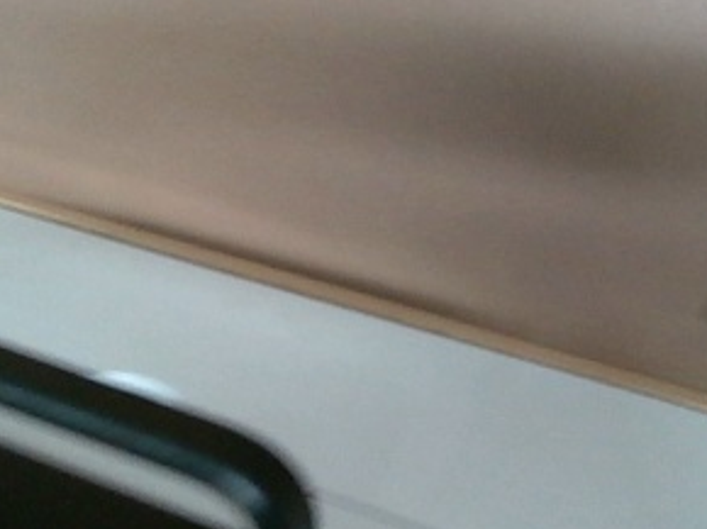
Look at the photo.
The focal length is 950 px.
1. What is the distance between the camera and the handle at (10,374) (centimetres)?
17cm.
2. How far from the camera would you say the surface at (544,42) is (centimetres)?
27cm.
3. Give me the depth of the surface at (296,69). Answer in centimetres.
31cm.
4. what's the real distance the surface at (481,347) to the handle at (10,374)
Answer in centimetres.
16cm.
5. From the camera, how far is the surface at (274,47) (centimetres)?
31cm.
